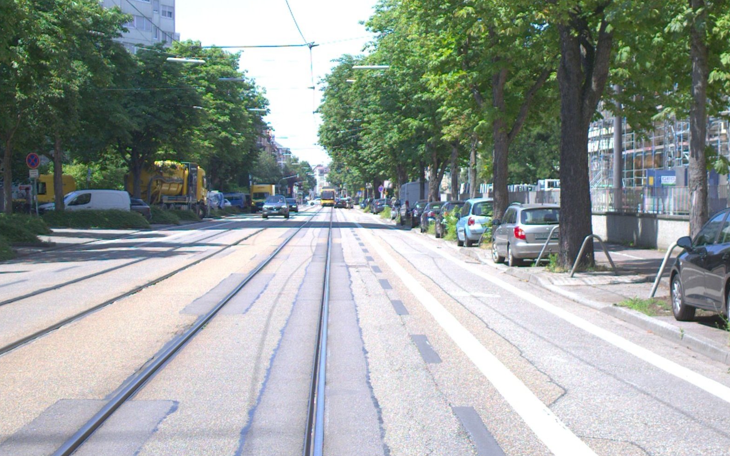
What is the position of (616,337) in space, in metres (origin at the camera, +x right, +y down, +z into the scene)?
(2.86, 1.23, 18.08)

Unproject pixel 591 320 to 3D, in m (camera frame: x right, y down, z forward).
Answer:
(2.93, 1.19, 20.58)

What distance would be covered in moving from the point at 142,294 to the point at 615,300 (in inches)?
289

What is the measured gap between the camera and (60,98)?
5812cm

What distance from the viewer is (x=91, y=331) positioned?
1742cm

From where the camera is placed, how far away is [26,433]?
1000 cm

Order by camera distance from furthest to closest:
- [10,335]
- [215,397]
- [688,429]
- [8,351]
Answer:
[10,335] > [8,351] > [215,397] > [688,429]

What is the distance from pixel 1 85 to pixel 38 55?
1.58 meters

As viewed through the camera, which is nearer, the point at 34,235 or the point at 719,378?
the point at 719,378

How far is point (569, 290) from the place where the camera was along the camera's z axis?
2774 cm

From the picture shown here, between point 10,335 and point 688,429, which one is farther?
point 10,335

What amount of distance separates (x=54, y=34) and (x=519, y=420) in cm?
3790

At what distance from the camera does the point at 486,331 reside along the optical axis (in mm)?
18143

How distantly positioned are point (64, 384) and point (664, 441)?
4919mm

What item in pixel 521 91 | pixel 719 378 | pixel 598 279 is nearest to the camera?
pixel 719 378

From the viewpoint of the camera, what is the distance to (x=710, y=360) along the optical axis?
16032 mm

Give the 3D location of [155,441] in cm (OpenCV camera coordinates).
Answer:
(-129, 131, 980)

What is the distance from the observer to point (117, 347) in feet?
51.0

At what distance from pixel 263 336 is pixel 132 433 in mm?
7053

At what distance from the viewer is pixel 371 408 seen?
37.0 ft

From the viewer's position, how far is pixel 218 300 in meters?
22.8

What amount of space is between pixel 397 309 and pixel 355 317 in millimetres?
1374

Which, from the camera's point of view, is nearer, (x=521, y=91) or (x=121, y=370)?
(x=121, y=370)
